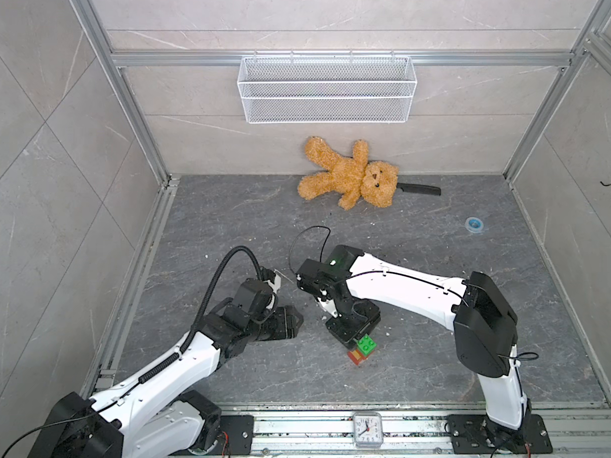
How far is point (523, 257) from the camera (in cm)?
104.0
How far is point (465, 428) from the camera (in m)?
0.76
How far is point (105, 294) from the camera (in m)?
0.96
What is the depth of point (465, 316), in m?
0.48
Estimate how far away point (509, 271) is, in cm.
101.0
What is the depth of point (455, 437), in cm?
74.7
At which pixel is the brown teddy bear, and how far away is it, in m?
(356, 179), 1.136 m
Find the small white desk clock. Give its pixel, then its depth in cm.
(368, 430), 74.5 cm
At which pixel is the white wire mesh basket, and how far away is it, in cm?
(390, 91), 90.7 cm
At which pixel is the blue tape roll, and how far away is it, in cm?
(473, 224), 110.1 cm
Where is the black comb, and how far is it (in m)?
(434, 190), 1.199 m
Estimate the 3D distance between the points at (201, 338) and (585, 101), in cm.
105.7
